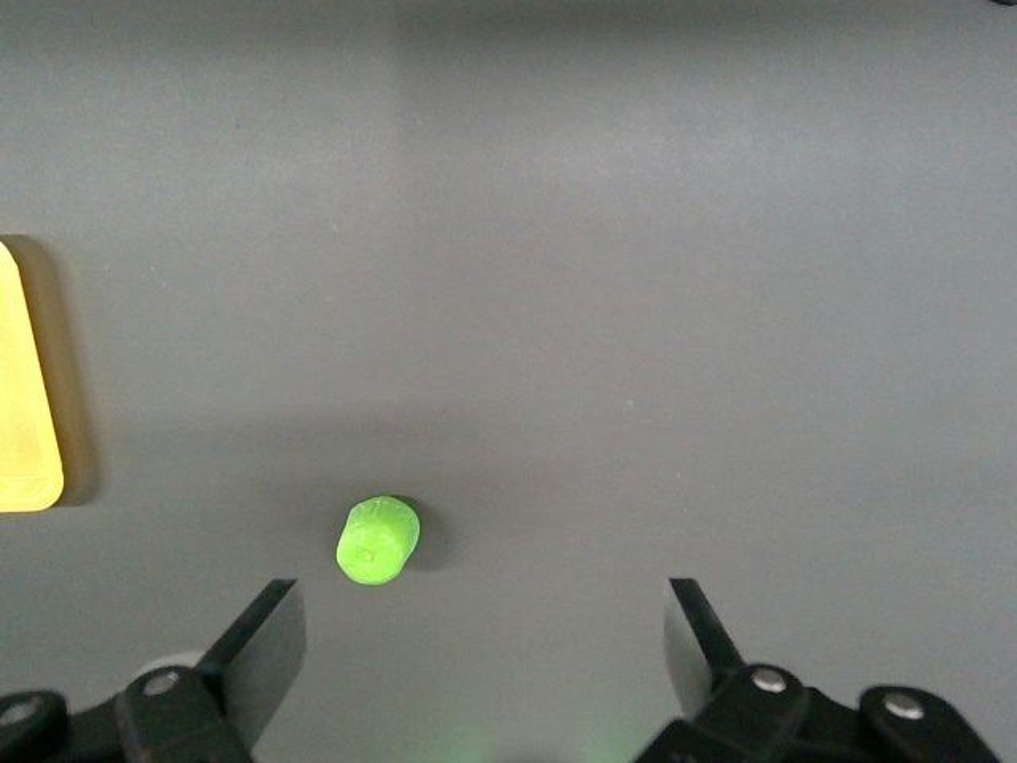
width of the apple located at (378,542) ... 66 mm
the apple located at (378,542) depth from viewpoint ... 547 mm
